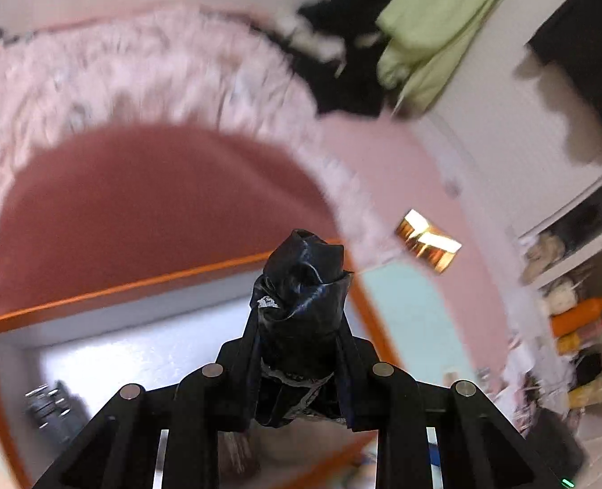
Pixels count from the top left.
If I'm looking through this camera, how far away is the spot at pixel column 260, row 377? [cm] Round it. 9 centimeters
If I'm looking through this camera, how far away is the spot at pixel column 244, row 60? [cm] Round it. 61 centimeters
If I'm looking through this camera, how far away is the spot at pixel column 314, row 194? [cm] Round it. 26 centimeters
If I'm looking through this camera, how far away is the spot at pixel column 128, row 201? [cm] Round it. 16 centimeters
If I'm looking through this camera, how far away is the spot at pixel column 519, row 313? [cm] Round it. 65 centimeters
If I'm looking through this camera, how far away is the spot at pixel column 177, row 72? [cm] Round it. 32 centimeters
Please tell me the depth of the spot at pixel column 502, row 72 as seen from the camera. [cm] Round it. 58 centimeters
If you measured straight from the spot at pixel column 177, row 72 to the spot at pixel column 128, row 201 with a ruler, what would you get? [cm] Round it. 27 centimeters
